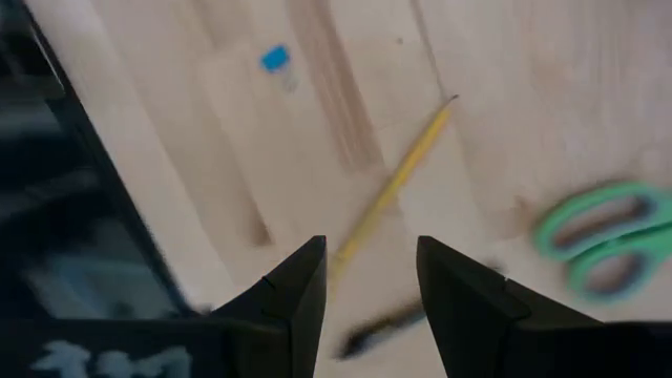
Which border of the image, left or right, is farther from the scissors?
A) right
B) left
B)
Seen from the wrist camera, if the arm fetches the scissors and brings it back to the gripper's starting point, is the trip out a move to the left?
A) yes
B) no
B)
